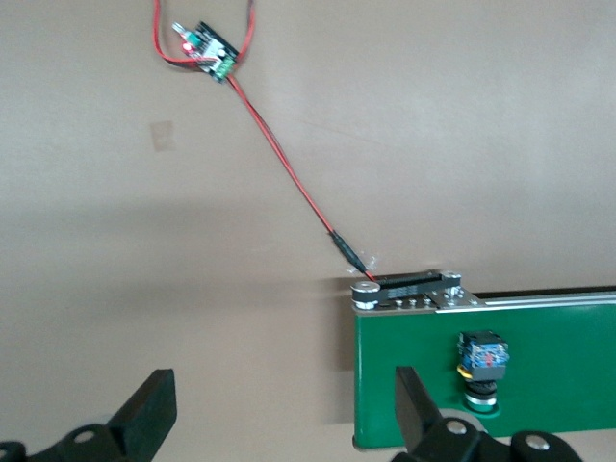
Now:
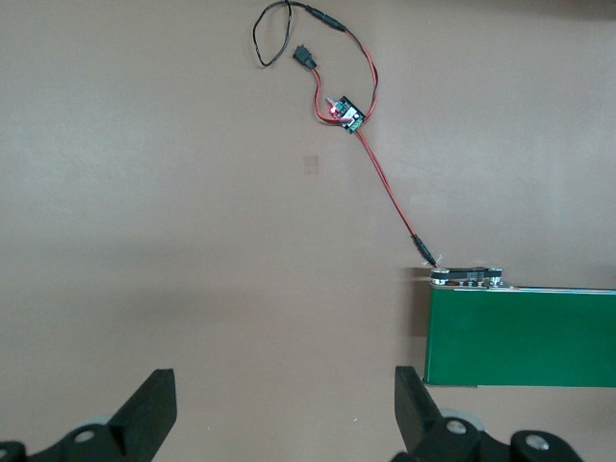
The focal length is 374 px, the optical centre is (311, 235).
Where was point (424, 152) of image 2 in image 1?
[338, 105]
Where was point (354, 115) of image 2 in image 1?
[219, 51]
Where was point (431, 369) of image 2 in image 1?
[364, 426]
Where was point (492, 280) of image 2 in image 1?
[447, 292]
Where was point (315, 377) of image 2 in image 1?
[210, 437]
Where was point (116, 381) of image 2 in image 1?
out of view
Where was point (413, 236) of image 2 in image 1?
[330, 233]
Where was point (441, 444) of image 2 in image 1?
on the gripper
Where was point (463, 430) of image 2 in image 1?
on the gripper
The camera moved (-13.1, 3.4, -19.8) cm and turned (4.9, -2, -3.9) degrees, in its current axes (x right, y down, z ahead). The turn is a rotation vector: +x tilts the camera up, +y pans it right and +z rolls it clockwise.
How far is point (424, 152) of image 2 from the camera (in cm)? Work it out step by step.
Same point in image 1: (338, 105)
Lens distortion: small
With the camera's turn undone = (338, 105) rotated by (-4.9, 2, 3.9) degrees = (358, 142)
Shift in x = 358 − 424 = -66 px
Pixels from centre = 358 − 311 = 47 px
Depth = (focal length × move right − pixels from centre × move ahead) ÷ shift = (374 × (-13.1) − 47 × (-19.8)) ÷ (-66) = (-4899.4 − (-930.6)) ÷ (-66) = -3968.8 ÷ (-66) = 60.1 cm
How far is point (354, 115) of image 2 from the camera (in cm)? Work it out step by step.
Same point in image 1: (219, 51)
Lens distortion: small
With the camera's turn undone = (219, 51) rotated by (-4.9, 2, 3.9) degrees = (247, 85)
Shift in x = 247 − 354 = -107 px
Pixels from centre = 247 − 311 = -64 px
Depth = (focal length × move right − pixels from centre × move ahead) ÷ shift = (374 × (-13.1) − (-64) × (-19.8)) ÷ (-107) = (-4899.4 − 1267.2) ÷ (-107) = -6166.6 ÷ (-107) = 57.6 cm
